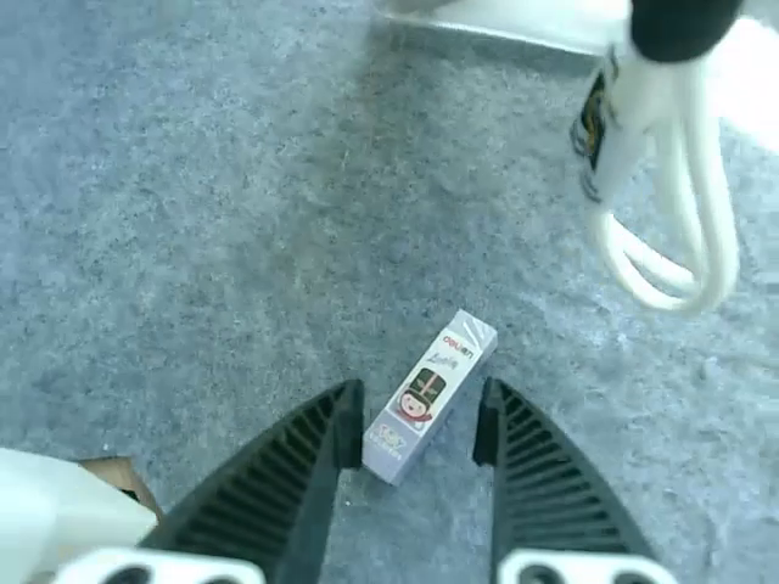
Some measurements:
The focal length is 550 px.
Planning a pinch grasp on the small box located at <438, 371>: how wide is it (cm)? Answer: 1.7 cm.
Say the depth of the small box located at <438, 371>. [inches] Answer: 7.0 in.
